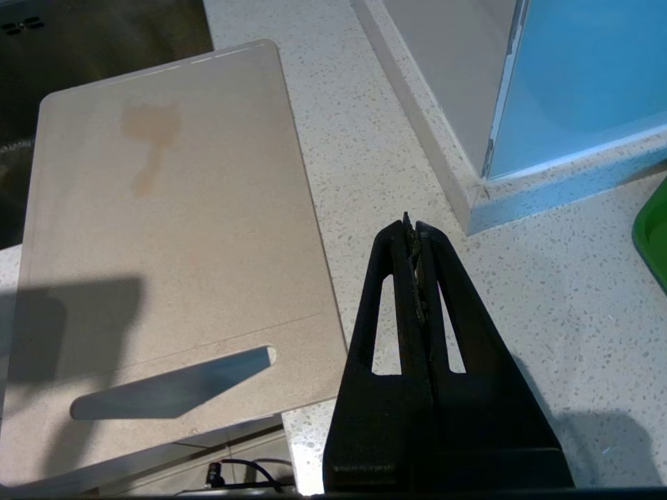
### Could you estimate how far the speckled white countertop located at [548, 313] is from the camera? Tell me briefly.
The speckled white countertop located at [548, 313] sits about 307 mm away.

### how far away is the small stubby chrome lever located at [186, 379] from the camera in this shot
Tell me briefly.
I can't see the small stubby chrome lever here.

